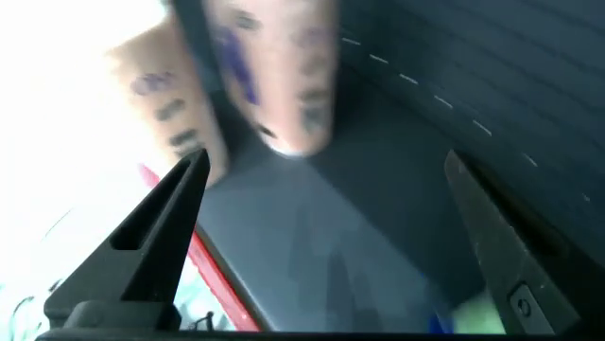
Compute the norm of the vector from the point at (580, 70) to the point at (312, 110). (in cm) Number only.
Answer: 21
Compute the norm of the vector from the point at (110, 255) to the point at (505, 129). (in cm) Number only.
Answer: 33
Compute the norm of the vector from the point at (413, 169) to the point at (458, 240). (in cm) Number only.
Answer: 8
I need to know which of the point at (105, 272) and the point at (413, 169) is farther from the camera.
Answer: point at (413, 169)
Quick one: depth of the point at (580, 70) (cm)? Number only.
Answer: 23
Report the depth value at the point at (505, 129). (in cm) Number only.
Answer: 29
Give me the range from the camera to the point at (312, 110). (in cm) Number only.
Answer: 30
